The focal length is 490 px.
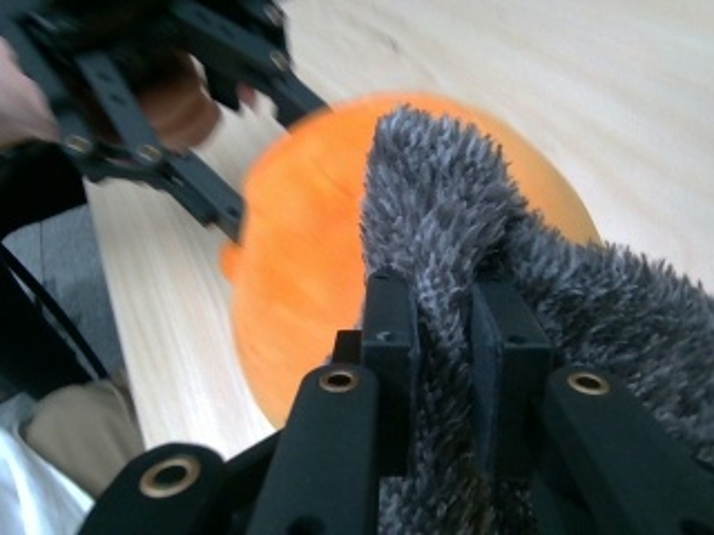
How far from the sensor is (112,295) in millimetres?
300

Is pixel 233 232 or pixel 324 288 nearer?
pixel 324 288

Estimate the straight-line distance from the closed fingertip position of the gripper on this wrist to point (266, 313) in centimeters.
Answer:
4.4

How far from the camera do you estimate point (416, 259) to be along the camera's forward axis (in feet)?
0.313

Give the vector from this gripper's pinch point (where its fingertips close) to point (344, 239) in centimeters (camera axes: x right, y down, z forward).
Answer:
(-1.8, -1.3, 1.0)

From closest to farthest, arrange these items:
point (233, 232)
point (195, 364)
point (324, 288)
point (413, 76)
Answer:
point (324, 288) < point (233, 232) < point (195, 364) < point (413, 76)

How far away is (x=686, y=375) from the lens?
0.293ft

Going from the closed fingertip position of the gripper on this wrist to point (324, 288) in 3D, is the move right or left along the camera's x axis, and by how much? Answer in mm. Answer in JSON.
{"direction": "left", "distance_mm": 23}

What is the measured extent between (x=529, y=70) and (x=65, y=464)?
1.309 ft

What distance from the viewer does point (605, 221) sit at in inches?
9.07

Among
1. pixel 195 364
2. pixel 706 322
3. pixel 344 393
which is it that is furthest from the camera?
pixel 195 364

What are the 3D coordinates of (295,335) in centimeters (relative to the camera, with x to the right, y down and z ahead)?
(-1.5, 1.7, 12.5)

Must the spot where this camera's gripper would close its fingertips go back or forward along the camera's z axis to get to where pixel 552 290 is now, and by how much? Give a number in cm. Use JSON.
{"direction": "back", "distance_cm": 1.9}

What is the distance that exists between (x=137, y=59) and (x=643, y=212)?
0.236 meters

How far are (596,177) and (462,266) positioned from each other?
19.5cm

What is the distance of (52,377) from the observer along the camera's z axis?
0.505 m

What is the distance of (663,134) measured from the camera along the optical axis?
25.3cm

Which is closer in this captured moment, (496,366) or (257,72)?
(496,366)

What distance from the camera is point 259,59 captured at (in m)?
0.189

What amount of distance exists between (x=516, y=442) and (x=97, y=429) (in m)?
0.337

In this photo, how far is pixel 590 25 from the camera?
33.4cm

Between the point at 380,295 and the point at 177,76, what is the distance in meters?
0.179

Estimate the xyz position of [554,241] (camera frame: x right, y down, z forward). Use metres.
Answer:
(0.040, -0.005, 0.096)

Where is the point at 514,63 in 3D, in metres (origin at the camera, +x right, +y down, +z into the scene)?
(0.110, -0.142, 0.331)

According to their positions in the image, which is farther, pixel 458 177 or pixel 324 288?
pixel 324 288

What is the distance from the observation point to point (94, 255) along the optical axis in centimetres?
150.1

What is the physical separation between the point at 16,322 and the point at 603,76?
20.28 inches
